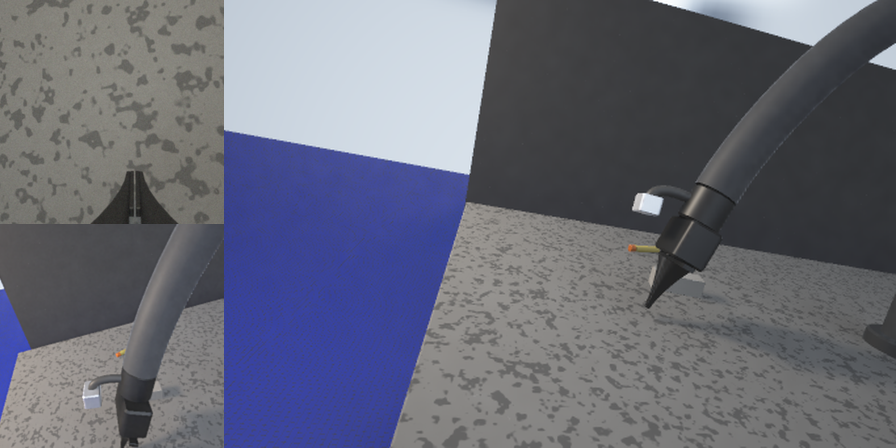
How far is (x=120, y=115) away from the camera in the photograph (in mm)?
130

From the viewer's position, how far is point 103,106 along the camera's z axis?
0.13 metres

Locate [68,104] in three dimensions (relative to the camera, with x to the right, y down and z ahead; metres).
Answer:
(-0.032, -0.005, 0.141)

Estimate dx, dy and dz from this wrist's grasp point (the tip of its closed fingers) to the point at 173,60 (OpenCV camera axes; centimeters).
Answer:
(2.7, -7.1, 0.9)

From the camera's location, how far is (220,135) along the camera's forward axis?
0.367 feet

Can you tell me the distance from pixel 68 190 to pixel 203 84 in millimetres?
115

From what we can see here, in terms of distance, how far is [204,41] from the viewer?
0.12 m

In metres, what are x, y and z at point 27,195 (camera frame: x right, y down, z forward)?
(-0.061, 0.061, 0.145)

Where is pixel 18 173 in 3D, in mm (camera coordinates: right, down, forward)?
(-69, 46, 149)

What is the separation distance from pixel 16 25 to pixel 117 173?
5.42 inches

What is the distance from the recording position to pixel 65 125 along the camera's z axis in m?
0.14

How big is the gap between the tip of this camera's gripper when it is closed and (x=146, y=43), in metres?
0.09

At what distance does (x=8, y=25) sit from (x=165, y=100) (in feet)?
0.45

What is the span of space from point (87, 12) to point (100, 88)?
5.7 cm

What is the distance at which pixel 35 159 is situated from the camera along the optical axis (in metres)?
0.15

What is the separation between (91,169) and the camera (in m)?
0.13

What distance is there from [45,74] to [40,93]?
0.58 inches

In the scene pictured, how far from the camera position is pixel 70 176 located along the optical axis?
0.14m

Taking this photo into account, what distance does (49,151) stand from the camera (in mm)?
143

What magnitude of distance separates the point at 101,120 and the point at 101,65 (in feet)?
0.13
